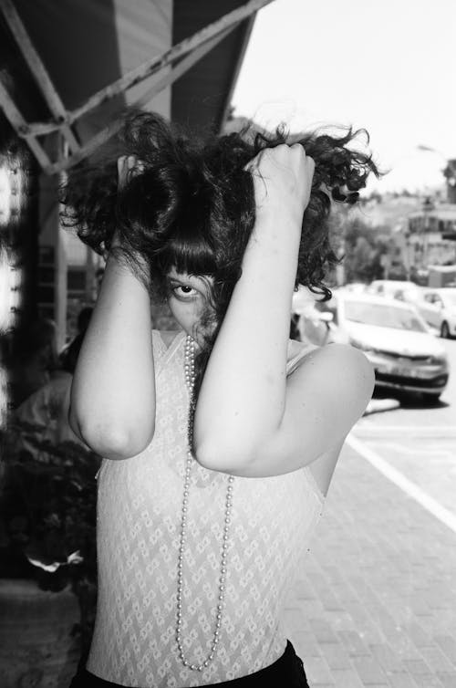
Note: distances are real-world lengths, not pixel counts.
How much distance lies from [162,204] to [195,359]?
0.96 ft

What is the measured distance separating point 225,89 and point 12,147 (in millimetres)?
3090

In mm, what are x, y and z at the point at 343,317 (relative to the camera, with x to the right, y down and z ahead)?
(1958, -457, 11523)

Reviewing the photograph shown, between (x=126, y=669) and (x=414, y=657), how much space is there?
3.00 meters

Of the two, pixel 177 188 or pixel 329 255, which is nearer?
pixel 177 188

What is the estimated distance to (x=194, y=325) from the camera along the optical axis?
123 cm

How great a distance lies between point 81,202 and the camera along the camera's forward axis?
132 centimetres

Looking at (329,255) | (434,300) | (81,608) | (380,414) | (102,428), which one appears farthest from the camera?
(434,300)

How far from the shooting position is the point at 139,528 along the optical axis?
112cm

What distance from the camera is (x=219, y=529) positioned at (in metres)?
1.11

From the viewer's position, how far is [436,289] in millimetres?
23797

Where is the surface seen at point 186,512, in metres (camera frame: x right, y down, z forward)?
(-0.07, 0.28, 1.11)

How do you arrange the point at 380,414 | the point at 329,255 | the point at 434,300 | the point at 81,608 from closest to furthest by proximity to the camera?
the point at 329,255 < the point at 81,608 < the point at 380,414 < the point at 434,300

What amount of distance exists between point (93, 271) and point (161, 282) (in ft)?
34.7

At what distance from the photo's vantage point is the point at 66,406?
336cm

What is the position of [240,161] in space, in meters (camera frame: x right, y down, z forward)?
(0.02, -0.30, 1.14)

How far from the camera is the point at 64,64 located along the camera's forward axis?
428 cm

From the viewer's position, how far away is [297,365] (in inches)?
48.7

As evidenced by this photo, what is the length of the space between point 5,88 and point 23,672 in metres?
2.85

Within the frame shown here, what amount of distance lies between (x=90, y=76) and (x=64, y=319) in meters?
3.38

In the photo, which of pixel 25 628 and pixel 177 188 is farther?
pixel 25 628

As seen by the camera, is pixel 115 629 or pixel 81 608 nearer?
pixel 115 629

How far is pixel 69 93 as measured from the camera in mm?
4645
